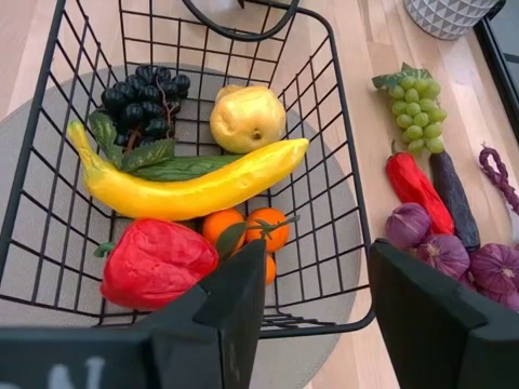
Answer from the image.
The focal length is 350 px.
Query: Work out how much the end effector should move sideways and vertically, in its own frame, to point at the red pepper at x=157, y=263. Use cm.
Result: The alignment correction needed for the red pepper at x=157, y=263 in the tool frame is 10.3 centimetres left and 8.0 centimetres down.
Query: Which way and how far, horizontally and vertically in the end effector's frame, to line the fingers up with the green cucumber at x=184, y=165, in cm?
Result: Move the gripper 10.0 centimetres left and 3.0 centimetres down.
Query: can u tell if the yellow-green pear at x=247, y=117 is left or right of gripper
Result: Left, judging by the image.
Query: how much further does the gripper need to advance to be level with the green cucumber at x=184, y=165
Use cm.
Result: 20.1 centimetres along the approach axis.
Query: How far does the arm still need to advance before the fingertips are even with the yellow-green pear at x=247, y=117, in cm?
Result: 24.3 centimetres forward.
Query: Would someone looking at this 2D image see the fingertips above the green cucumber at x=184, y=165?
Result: No.
